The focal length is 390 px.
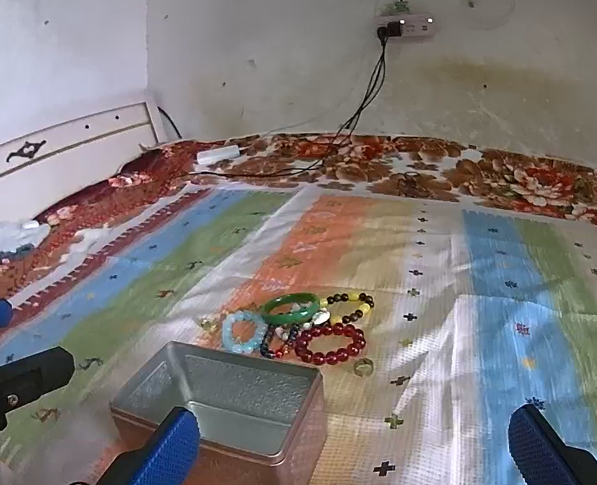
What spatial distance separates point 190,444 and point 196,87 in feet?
4.784

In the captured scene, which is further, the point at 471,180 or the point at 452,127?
the point at 452,127

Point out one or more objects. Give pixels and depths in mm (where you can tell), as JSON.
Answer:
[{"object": "small ring", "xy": [363, 366]}, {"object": "gold trinket", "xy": [208, 325], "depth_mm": 451}]

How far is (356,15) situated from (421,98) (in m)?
0.339

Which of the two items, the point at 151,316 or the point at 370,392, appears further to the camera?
the point at 151,316

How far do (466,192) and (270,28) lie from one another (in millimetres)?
836

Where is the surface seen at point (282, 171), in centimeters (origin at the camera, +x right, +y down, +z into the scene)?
(-4.9, -20.1, 109.0)

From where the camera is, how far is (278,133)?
131.0cm

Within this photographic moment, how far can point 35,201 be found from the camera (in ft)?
3.089

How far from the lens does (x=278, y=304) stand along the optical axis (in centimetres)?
49.4

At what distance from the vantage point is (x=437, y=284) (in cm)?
50.7

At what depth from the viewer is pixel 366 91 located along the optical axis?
1.148 metres

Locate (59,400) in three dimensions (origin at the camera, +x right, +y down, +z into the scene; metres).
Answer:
(-0.259, 0.149, 0.329)

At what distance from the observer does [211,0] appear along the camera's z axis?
1207mm

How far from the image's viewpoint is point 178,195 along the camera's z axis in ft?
3.233

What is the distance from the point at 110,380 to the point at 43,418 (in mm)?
89

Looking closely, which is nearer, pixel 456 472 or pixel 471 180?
pixel 456 472

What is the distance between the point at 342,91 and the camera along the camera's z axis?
1.176 metres
